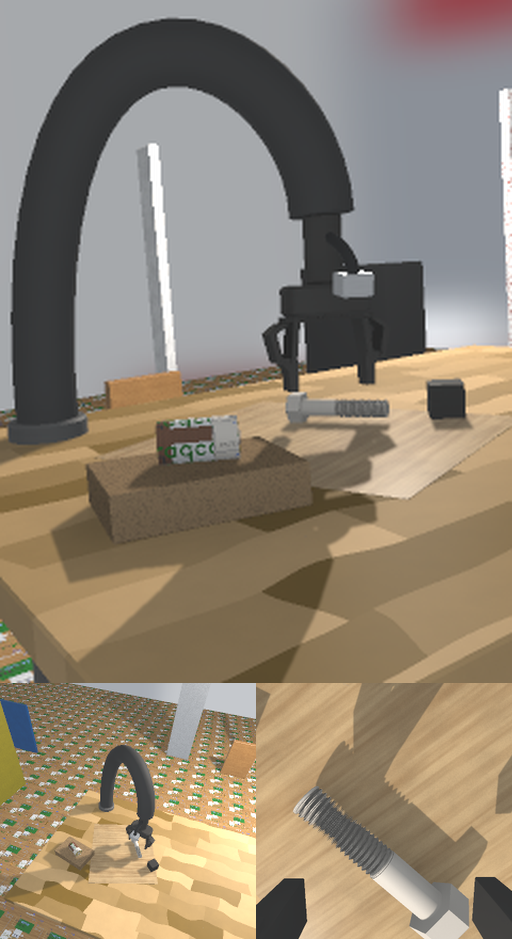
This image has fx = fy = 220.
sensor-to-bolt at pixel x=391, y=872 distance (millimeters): 120
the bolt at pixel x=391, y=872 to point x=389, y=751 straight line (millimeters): 70
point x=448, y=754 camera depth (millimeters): 136
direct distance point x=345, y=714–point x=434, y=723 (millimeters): 53
